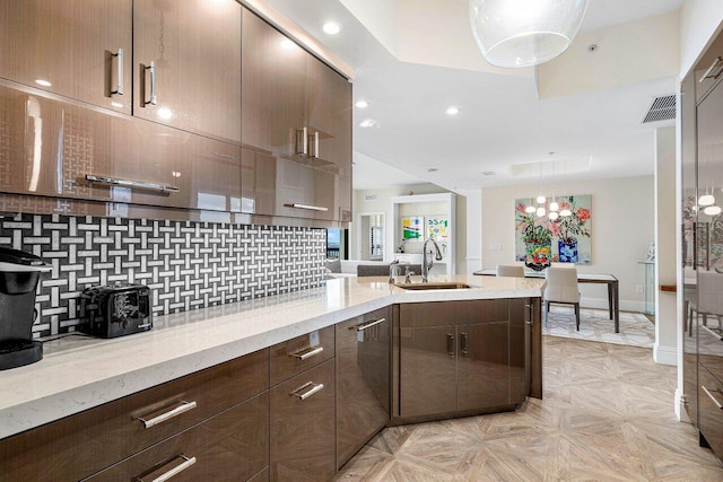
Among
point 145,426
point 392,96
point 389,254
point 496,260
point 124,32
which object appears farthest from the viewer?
point 389,254

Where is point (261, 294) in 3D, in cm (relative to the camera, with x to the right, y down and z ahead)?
(-57, 31, 223)

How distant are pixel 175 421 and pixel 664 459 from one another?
247 centimetres

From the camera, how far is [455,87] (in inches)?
110

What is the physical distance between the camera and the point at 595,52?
2906 mm

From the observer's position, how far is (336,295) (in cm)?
230

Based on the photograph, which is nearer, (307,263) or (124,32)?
(124,32)

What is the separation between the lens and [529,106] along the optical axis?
321cm

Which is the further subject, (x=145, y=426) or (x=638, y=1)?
(x=638, y=1)

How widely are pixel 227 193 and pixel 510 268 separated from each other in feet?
15.6

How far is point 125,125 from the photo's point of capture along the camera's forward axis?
4.07 ft

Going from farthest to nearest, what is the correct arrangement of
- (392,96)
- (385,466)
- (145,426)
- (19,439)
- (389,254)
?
(389,254) → (392,96) → (385,466) → (145,426) → (19,439)

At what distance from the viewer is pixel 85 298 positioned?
1359 millimetres

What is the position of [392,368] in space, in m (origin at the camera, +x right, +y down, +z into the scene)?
(0.19, 0.76, 2.33)

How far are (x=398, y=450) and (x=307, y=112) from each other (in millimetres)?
1935

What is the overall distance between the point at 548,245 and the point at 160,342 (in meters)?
7.32

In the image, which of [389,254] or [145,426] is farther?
[389,254]

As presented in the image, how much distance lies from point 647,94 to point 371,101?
2.11 meters

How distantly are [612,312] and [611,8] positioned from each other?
4.52m

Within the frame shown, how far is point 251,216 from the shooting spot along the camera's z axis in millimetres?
1764

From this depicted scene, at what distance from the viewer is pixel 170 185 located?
1.38 meters

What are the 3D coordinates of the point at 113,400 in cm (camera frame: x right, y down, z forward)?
(-59, 38, 93)

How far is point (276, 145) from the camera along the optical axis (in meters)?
1.86
